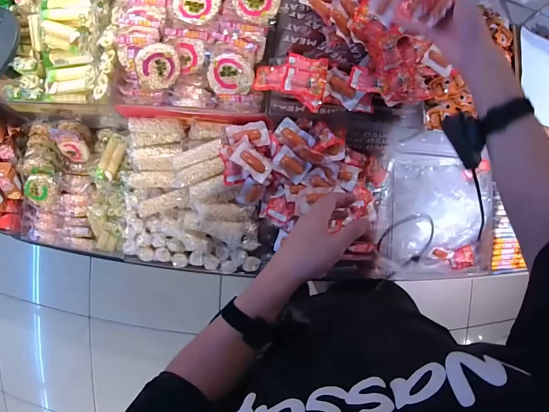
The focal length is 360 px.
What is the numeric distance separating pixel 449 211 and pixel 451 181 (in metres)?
0.078

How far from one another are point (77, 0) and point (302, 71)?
42.7 centimetres

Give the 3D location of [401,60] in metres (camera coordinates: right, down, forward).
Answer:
(0.210, -0.232, 0.531)

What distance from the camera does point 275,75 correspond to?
572mm

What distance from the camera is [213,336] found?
38.7 cm

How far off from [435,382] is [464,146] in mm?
261

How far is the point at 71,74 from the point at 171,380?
512 mm

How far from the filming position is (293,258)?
39.2 centimetres

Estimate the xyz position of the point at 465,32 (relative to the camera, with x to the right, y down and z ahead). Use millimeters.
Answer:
(221, -191, 338)

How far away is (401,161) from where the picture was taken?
0.868m

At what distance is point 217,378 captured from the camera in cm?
36.7

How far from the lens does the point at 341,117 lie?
0.612 metres

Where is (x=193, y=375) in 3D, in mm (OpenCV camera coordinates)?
(-89, 193, 369)

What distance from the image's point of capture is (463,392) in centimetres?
22.3

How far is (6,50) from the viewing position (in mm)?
494

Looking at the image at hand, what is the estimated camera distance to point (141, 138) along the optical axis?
661 mm
